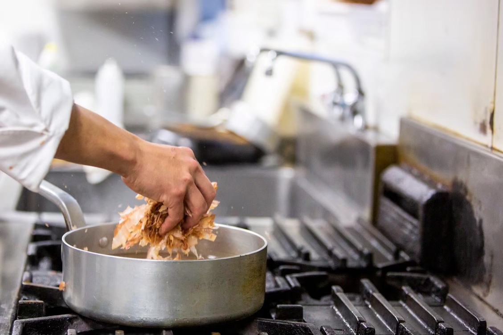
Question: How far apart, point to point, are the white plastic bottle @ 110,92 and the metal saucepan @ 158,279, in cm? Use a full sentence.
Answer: A string stretched from the white plastic bottle @ 110,92 to the metal saucepan @ 158,279 would measure 138.4 centimetres.

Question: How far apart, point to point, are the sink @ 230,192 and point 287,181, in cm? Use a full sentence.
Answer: A string stretched from the sink @ 230,192 to point 287,181 would measure 15.6 centimetres.

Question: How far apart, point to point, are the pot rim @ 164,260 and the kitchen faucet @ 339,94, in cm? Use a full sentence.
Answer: A string stretched from the pot rim @ 164,260 to the kitchen faucet @ 339,94 would measure 84.4 centimetres.

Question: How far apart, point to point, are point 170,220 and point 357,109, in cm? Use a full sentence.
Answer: A string stretched from point 170,220 to point 357,109 would measure 73.5 centimetres.

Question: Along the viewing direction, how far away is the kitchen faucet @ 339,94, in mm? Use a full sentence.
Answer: The kitchen faucet @ 339,94 sits 1970 millimetres from the camera.

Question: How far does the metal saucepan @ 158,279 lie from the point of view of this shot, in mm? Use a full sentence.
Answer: The camera is separated from the metal saucepan @ 158,279 by 1228 millimetres.

